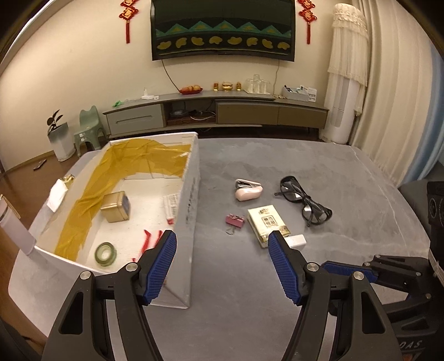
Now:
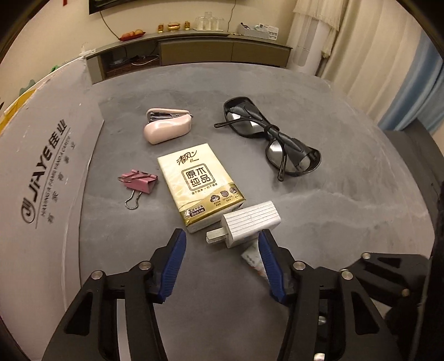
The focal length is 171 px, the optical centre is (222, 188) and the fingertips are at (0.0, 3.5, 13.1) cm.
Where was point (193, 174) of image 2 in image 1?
[267, 219]
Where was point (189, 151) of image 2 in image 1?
[264, 208]
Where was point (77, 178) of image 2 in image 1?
[195, 212]
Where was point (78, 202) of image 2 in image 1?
[194, 225]
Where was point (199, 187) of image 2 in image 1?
[270, 226]
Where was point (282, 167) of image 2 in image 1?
[310, 219]
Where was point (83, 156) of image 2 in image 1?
[197, 199]
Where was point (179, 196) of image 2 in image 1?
[260, 229]
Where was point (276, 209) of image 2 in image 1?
[304, 238]
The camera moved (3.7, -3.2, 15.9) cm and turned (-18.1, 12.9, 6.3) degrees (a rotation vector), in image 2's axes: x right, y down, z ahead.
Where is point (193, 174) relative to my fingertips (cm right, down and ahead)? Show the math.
In image 1: (267, 219)
Lens distortion: too large to triangulate
Estimated depth ≈ 14.3 cm
Right of the camera = (x - centre x) × depth / focal length = (193 - 222) × 14.3 / 171 = -2.4 cm
Down from the camera = (y - centre y) × depth / focal length = (174 - 188) × 14.3 / 171 = -1.2 cm
From the fingertips = (right, down, depth) - fingertips = (-2.4, -1.2, 14.3) - (0.0, 3.5, 13.1) = (-2.4, -4.7, 1.2) cm
Between the fingers? no
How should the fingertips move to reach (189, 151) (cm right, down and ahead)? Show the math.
In image 1: (264, 208)
Lens distortion: too large to triangulate
Estimated depth ≈ 15.8 cm
Right of the camera = (x - centre x) × depth / focal length = (189 - 222) × 15.8 / 171 = -3.0 cm
Down from the camera = (y - centre y) × depth / focal length = (151 - 188) × 15.8 / 171 = -3.4 cm
From the fingertips = (right, down, depth) - fingertips = (-3.0, -3.4, 15.8) - (0.0, 3.5, 13.1) = (-3.0, -6.9, 2.7) cm
Between the fingers? no
